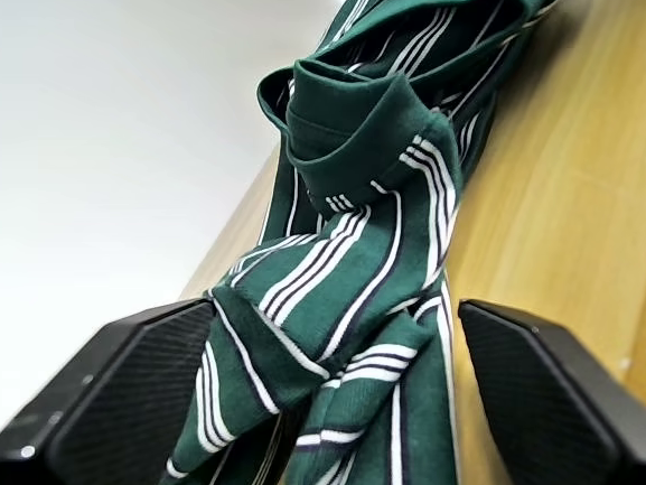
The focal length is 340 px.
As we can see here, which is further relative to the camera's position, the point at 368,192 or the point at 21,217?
the point at 21,217

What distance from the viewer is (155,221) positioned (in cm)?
61.1

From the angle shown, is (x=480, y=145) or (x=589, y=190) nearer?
(x=589, y=190)

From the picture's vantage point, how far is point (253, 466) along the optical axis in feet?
0.457

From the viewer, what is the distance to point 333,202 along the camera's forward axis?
15.9cm

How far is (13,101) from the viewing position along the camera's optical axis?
20.32 inches

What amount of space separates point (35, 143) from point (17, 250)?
0.532 ft

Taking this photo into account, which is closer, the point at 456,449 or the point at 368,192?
the point at 456,449

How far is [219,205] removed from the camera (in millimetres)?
672

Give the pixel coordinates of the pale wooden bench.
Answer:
[593, 167]

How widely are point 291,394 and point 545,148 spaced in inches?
5.40

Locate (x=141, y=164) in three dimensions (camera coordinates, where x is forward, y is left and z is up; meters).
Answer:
(0.608, 0.315, 0.135)

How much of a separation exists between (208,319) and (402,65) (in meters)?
0.148

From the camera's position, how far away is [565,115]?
13.9 cm

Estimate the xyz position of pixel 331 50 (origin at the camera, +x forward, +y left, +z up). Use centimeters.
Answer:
(18.3, -0.5, 9.8)

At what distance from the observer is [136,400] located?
63mm

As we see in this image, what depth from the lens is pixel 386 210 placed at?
0.146 meters

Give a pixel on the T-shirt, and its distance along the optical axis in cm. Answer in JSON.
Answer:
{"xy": [358, 234], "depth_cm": 14.0}

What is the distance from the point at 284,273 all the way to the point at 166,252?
552 millimetres
